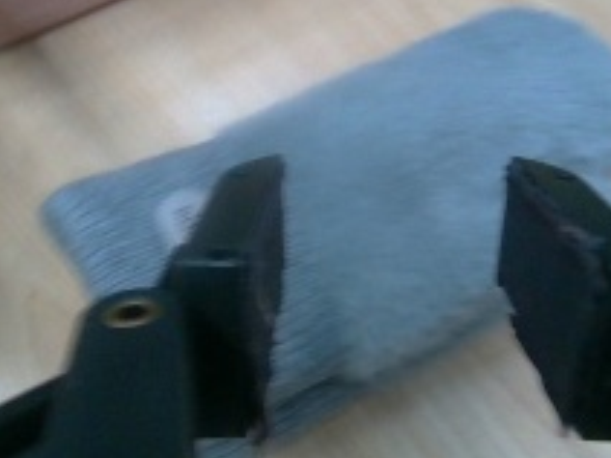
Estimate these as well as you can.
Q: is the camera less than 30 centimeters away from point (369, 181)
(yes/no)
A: yes
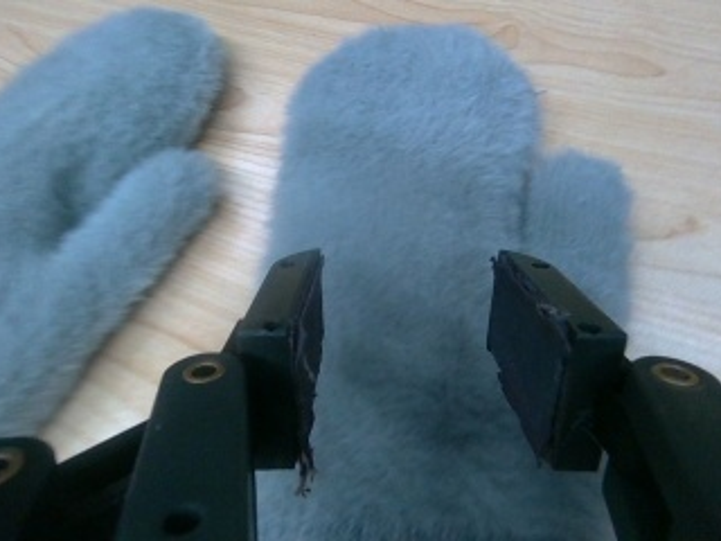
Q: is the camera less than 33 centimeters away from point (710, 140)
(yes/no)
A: yes
